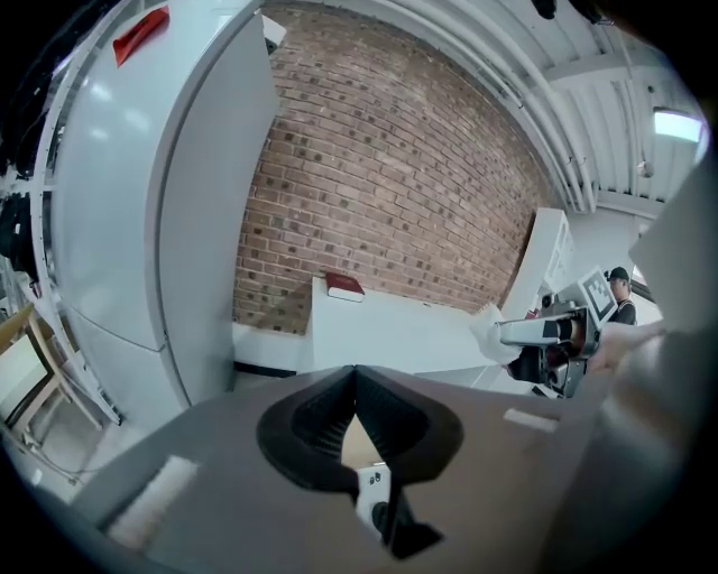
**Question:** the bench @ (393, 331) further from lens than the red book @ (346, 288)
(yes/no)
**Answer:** no

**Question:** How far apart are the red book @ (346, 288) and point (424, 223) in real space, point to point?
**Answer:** 61.9 centimeters

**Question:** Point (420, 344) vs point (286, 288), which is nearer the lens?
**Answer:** point (420, 344)

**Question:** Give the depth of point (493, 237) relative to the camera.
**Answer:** 109.6 centimeters

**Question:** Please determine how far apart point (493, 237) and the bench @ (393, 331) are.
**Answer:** 121.0 centimeters

